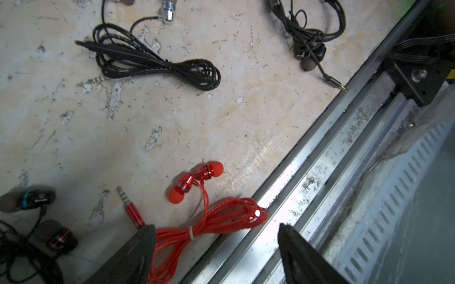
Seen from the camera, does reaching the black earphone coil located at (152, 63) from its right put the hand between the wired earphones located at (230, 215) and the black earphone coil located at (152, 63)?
yes
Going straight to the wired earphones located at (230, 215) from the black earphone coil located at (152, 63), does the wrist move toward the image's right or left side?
right
